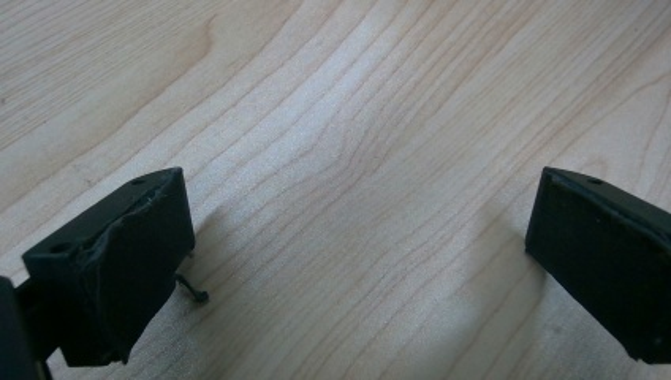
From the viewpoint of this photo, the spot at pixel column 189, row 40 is 122 millimeters away.
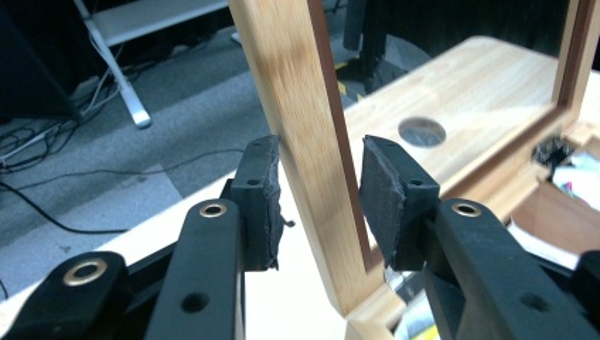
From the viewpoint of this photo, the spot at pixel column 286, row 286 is 230 millimeters away.
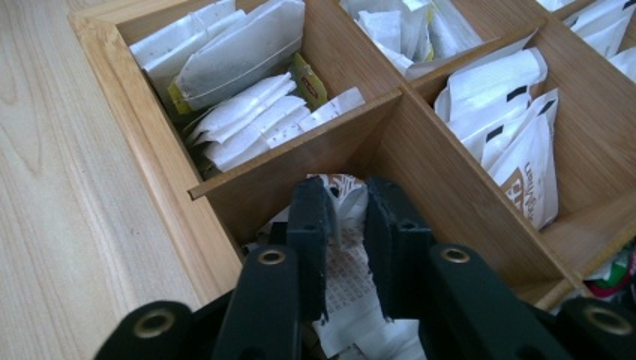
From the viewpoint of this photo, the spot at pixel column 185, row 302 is 142 millimeters away.
